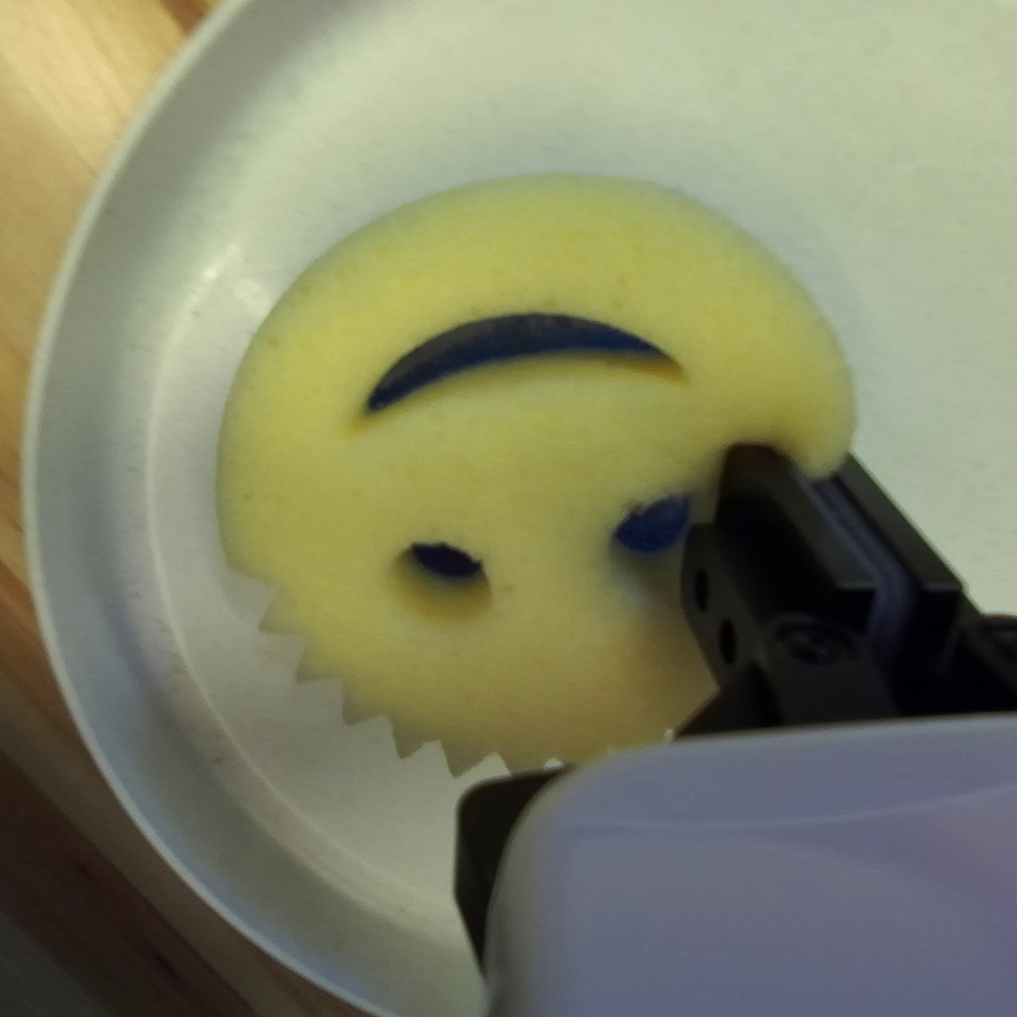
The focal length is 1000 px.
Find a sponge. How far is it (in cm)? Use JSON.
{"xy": [498, 452], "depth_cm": 15.5}
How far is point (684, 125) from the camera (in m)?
0.172
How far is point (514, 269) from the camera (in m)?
0.142
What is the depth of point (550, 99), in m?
0.172
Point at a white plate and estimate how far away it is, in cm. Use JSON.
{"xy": [112, 564], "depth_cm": 20.3}
